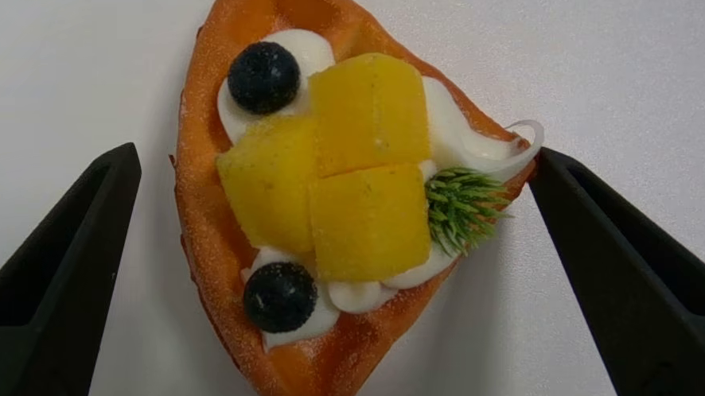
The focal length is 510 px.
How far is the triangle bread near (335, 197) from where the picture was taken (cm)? 8.3 cm
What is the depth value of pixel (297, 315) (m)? 0.088 m
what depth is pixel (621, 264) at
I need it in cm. 9.0 cm
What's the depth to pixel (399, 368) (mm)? 131 mm
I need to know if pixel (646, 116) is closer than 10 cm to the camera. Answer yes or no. no
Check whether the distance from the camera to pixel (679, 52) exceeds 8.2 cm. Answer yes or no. yes
